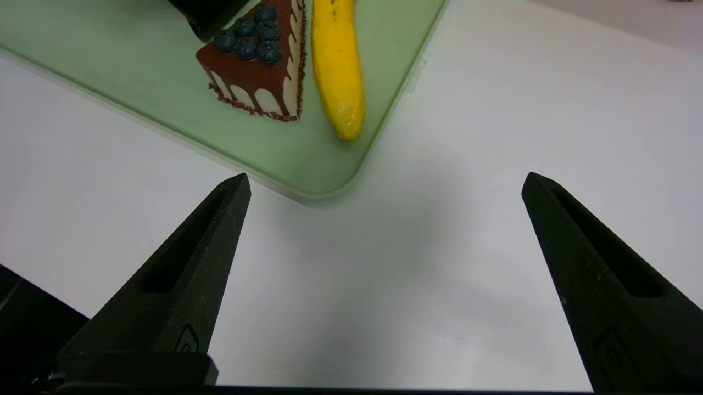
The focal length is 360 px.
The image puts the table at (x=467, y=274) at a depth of 23.9 cm.
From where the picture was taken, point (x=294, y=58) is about 25.3 cm away.
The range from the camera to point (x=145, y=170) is 27.3 cm.
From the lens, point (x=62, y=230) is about 26.7 cm away.
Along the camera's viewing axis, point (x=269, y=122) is 27.3 cm out.
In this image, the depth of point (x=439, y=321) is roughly 23.3 cm.
